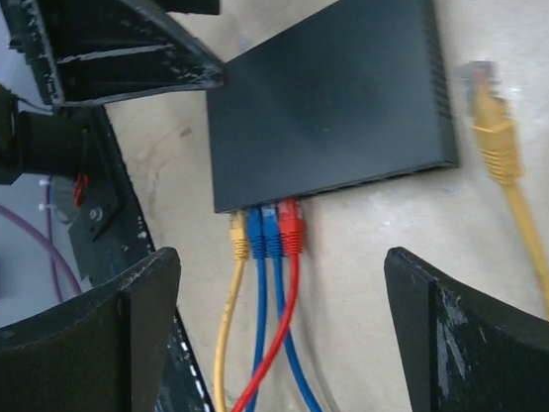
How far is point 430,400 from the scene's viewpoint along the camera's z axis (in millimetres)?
103

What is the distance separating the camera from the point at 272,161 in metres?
0.26

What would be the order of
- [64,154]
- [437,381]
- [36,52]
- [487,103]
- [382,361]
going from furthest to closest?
[64,154] > [382,361] > [36,52] > [487,103] > [437,381]

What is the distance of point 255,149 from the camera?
0.884ft

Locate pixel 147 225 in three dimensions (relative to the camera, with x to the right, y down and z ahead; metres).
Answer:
(-0.116, 0.018, 0.398)

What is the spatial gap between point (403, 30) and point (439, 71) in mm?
27

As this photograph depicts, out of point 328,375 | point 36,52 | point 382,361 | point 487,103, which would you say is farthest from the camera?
point 328,375

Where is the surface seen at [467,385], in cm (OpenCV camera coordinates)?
(3.8, 3.5, 8.2)

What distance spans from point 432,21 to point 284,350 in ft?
0.69

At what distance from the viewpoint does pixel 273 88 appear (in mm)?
261

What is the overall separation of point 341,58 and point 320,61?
14mm

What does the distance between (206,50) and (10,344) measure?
0.578 ft

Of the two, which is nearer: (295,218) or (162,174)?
(295,218)

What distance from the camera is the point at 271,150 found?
260 millimetres

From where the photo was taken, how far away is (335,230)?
25.7cm

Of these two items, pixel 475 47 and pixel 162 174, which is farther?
pixel 162 174

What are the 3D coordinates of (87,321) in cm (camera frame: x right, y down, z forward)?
(-3.6, 2.2, 8.3)

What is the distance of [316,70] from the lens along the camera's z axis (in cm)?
23.9

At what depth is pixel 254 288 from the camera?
30.1cm

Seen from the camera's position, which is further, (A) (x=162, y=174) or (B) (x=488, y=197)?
(A) (x=162, y=174)

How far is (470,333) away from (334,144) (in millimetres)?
159

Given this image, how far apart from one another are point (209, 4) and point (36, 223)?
416mm

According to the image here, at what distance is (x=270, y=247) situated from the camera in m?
0.27
